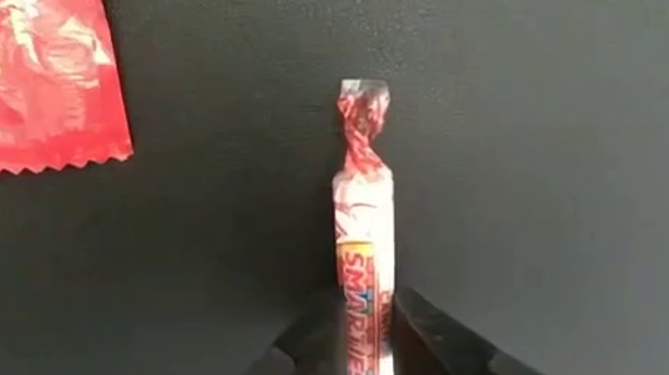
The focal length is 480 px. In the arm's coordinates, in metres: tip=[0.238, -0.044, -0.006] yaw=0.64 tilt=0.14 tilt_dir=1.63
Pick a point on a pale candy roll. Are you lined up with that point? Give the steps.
Pale candy roll: at (362, 306)
Going straight down, the gripper lands at: (375, 307)
Offset right in the image ≈ -0.005 m
Offset up in the image ≈ 0.005 m
Image right, in the arm's axes = (cos(yaw), sin(yaw)) = (cos(0.64), sin(0.64)) = (0.802, 0.597)
Image up, in the arm's axes = (-sin(yaw), cos(yaw)) = (-0.597, 0.802)
Move = offset right · image right + offset up · image up = -0.005 · (0.802, 0.597) + 0.005 · (-0.597, 0.802) = (-0.007, 0.001) m
Goal = tip + move = (0.238, -0.044) + (-0.007, 0.001) = (0.231, -0.043) m
Distance to move = √((-0.007)² + 0.001²) = 0.007 m
Lined up (within 0.02 m)? 0.007 < 0.02, so yes
